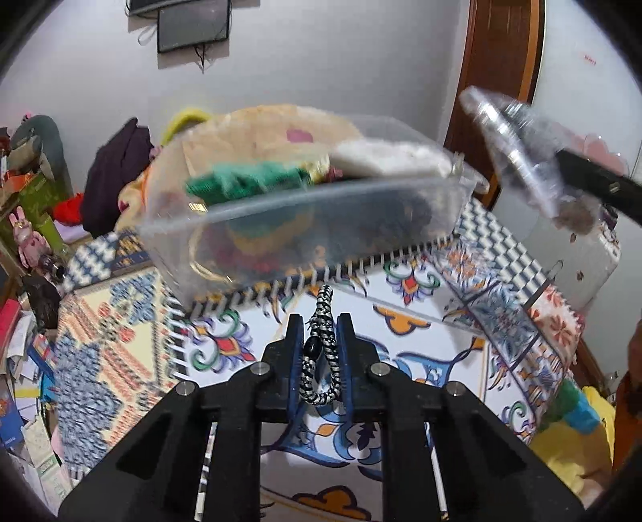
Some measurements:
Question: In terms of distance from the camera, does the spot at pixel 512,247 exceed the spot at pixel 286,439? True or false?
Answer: true

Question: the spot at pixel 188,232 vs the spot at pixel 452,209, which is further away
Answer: the spot at pixel 452,209

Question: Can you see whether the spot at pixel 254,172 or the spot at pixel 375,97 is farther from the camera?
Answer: the spot at pixel 375,97

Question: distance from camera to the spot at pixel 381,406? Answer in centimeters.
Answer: roughly 6.5 cm

